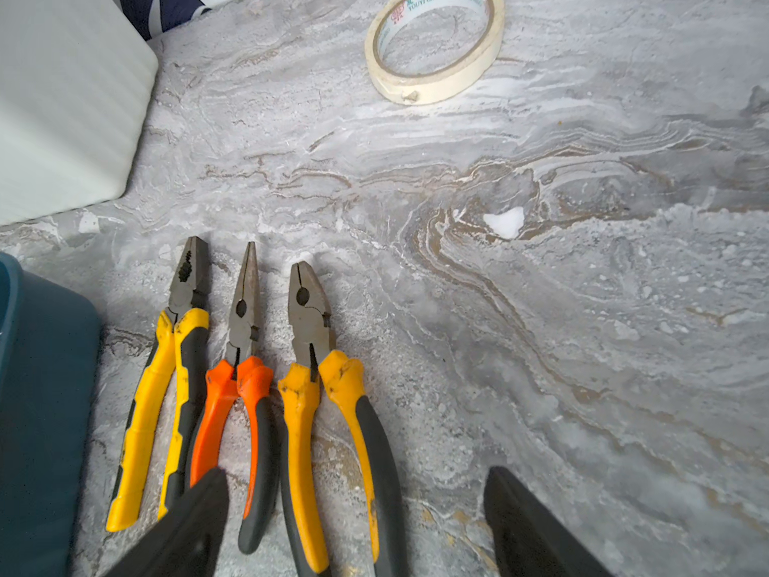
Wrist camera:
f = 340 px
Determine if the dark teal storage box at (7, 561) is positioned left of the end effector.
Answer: Yes
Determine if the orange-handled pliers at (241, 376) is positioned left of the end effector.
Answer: Yes
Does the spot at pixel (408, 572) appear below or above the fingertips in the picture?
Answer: Below
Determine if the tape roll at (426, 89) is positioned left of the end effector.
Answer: No
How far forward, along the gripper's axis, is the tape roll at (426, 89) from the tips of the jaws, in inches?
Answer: 7.9 inches
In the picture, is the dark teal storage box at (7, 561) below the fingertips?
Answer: Yes
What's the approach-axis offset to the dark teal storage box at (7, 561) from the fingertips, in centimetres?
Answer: 3.7 centimetres
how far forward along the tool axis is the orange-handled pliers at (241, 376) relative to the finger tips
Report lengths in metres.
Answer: 0.090 metres
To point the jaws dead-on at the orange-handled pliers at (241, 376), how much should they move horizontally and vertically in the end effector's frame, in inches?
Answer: 2.7 inches left, 1.4 inches down
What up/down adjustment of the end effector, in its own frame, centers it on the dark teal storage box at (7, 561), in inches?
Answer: 4.3 inches down
